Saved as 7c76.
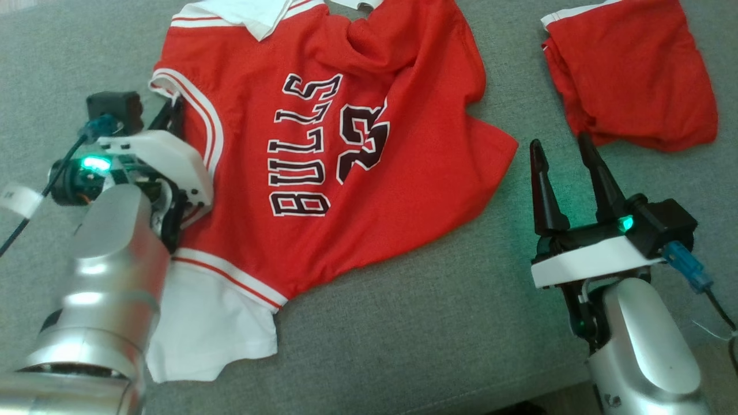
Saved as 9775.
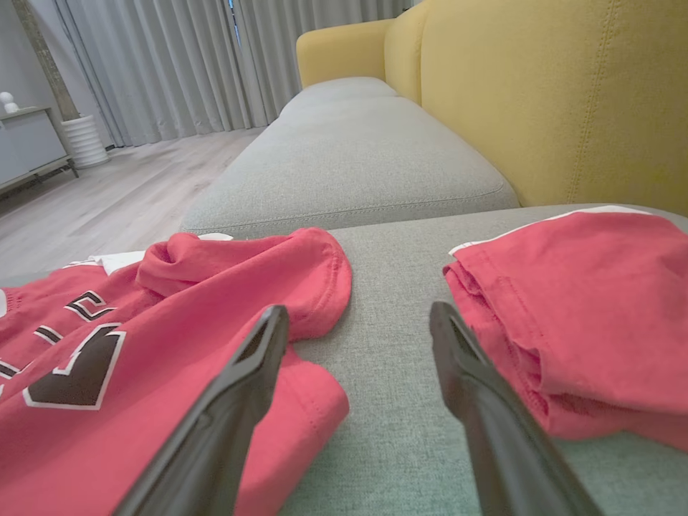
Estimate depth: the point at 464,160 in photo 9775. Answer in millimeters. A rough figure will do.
598 mm
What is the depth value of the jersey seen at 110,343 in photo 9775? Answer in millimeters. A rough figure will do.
187 mm
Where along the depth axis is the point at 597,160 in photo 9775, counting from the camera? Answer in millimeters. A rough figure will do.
448 mm
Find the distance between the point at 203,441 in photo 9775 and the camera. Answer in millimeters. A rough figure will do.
62 mm
